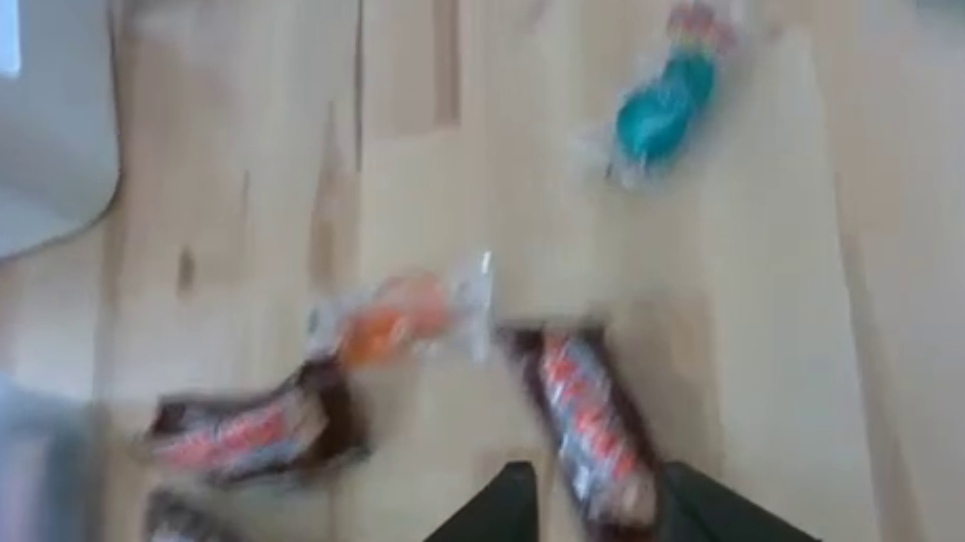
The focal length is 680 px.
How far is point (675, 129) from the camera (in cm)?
23.3
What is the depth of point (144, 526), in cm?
25.5
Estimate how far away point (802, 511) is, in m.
0.21
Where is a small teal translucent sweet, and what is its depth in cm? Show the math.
Position in the image: (663, 106)
Edges: (629, 161), (698, 53)
Apparent size = sqrt((698 - 629)**2 + (161 - 53)**2) = 128 px
True size ~ 4.4 cm
Depth = focal length * true size / apparent size = 680 * 4.4 / 128 = 23.4 cm
